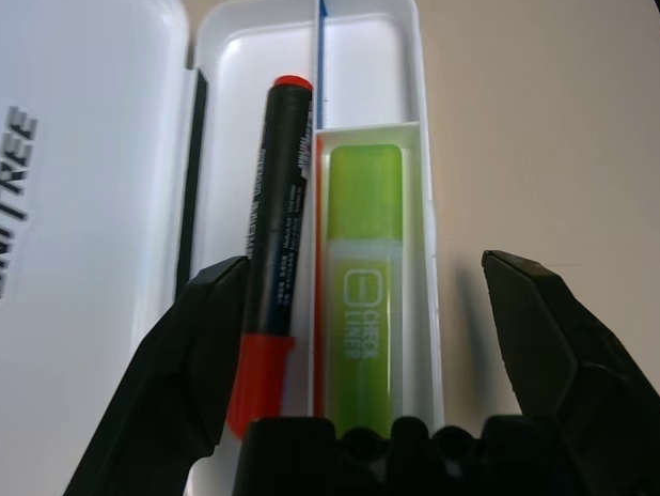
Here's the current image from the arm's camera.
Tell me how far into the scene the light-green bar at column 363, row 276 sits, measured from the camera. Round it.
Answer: 13 cm from the camera.
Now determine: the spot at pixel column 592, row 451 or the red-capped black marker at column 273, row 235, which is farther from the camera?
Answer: Probably the red-capped black marker at column 273, row 235.
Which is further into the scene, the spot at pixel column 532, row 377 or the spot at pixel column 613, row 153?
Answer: Looks like the spot at pixel column 613, row 153.
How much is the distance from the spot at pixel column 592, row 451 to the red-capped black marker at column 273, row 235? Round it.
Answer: Estimated: 10 cm.
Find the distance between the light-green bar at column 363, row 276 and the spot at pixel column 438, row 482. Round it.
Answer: Close to 8 cm.
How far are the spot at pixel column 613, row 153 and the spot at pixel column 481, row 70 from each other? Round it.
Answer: 6 cm or so.
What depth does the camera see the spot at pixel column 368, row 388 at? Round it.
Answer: 12 cm.
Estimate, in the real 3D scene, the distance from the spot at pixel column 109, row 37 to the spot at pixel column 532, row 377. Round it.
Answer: The distance is about 17 cm.
